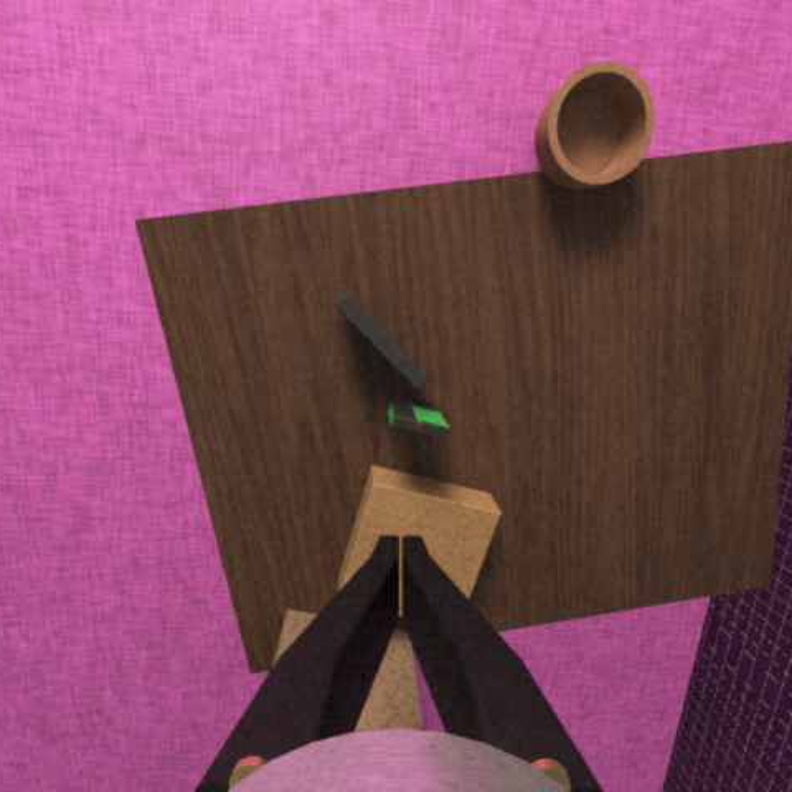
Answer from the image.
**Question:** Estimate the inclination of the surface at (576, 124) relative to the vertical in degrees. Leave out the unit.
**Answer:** 90

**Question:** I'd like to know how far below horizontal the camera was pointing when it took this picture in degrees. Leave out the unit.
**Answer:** 75

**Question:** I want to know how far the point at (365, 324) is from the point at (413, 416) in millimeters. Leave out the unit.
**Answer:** 52

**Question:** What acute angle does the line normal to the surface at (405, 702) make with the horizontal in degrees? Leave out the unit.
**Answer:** 0

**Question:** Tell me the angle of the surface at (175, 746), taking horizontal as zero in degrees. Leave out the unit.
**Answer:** 0

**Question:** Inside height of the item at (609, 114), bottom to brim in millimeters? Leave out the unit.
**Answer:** 21

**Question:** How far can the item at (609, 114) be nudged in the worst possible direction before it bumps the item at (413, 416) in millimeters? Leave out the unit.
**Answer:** 137

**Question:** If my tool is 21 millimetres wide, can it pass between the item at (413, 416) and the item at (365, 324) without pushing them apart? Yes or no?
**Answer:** No.

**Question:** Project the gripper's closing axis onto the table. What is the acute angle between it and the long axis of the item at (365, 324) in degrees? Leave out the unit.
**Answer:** 46

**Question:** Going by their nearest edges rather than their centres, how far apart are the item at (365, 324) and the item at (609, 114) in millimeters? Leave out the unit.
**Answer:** 120

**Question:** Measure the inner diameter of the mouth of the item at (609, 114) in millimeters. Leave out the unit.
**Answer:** 45

